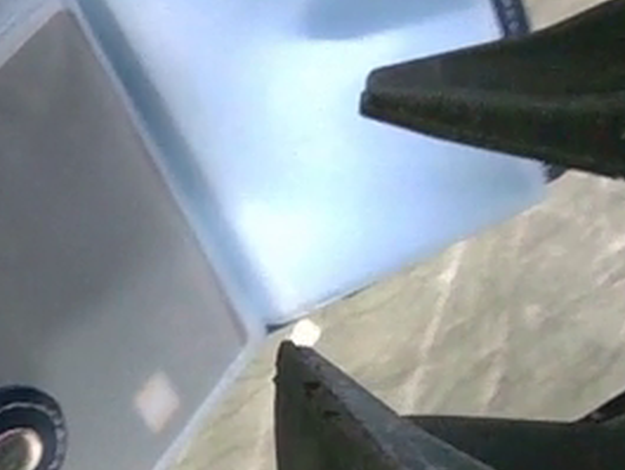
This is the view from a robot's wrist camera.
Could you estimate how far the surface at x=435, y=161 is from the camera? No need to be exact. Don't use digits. two hundred ten millimetres
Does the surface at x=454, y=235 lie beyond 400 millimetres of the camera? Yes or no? no
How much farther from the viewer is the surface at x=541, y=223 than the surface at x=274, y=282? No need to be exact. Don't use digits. eighty-six millimetres
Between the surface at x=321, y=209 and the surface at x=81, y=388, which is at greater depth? the surface at x=321, y=209
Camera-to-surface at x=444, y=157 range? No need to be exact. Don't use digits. two hundred ten millimetres
